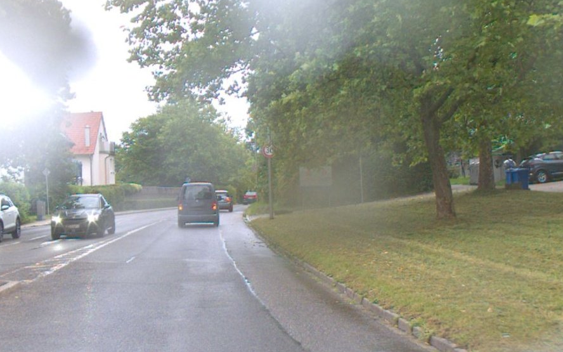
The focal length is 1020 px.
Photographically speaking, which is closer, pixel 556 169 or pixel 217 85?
pixel 217 85

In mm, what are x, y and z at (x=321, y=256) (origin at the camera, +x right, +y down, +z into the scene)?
(791, 1566, 20932)

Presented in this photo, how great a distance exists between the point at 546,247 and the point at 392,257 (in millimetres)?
2999

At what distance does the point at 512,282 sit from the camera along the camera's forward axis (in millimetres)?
14002

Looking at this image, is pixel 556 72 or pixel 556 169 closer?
pixel 556 72

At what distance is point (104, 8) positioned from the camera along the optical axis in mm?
29240

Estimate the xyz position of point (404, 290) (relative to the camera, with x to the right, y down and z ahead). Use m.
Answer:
(1.63, 1.44, 13.77)

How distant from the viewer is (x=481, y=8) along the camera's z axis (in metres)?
20.2

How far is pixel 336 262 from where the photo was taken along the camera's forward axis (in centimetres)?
1909

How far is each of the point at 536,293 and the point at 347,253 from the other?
321 inches

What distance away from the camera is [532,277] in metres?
14.3

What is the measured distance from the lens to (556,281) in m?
13.9

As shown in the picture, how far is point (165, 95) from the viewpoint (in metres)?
28.2

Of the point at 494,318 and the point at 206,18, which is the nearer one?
the point at 494,318

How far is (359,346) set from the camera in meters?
10.4

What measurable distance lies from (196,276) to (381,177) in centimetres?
3963

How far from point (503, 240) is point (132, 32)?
44.3ft

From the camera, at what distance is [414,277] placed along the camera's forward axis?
15.4 metres

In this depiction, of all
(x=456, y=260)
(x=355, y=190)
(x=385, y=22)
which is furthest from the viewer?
(x=355, y=190)

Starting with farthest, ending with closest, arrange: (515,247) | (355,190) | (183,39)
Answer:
(355,190) → (183,39) → (515,247)

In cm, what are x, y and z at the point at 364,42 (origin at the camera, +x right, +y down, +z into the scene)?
(182, -280, 2274)

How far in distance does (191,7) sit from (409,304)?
48.7 ft

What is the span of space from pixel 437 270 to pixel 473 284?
6.85ft
